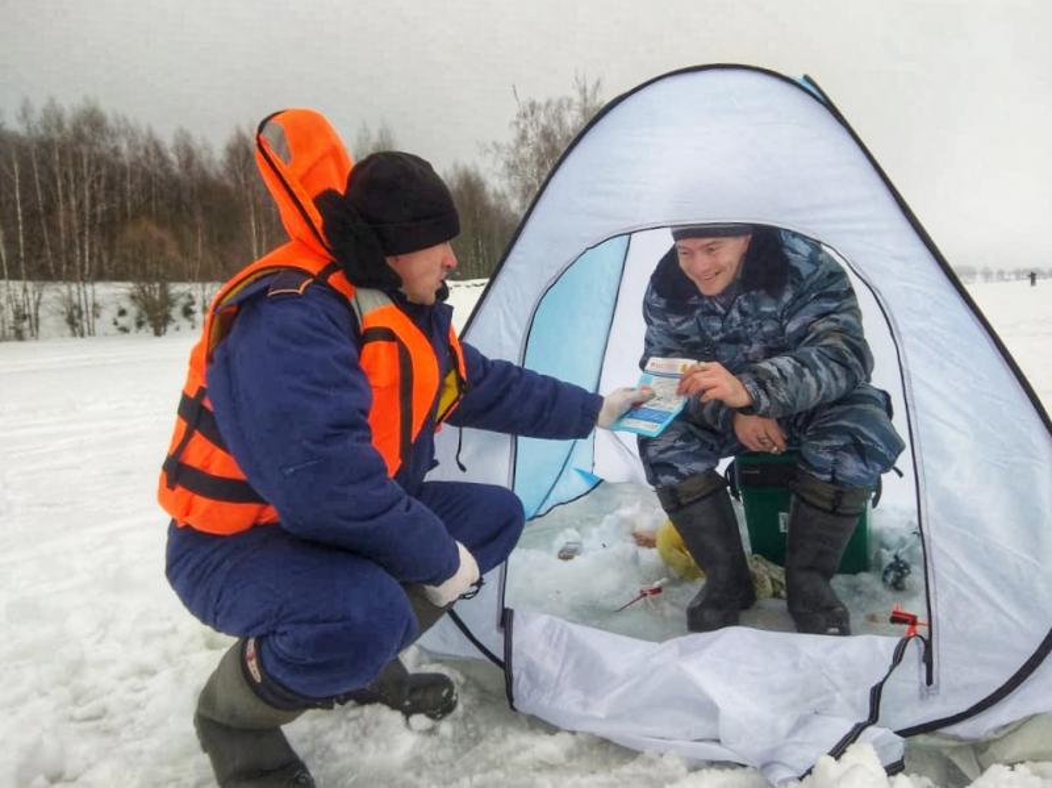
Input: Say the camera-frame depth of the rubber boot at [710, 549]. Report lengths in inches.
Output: The camera is separated from the rubber boot at [710, 549] by 82.6 inches.
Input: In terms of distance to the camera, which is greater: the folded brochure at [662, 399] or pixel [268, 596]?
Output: Out of the folded brochure at [662, 399] and pixel [268, 596], the one further from the camera is the folded brochure at [662, 399].
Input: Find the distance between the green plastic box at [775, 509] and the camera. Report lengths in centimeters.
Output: The green plastic box at [775, 509] appears at a camera distance of 234.4 centimeters.
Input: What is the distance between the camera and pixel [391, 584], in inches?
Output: In this image, the depth of pixel [391, 584] is roughly 58.6 inches.
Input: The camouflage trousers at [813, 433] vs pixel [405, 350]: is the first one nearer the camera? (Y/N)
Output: N
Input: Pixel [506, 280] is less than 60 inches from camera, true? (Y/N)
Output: N
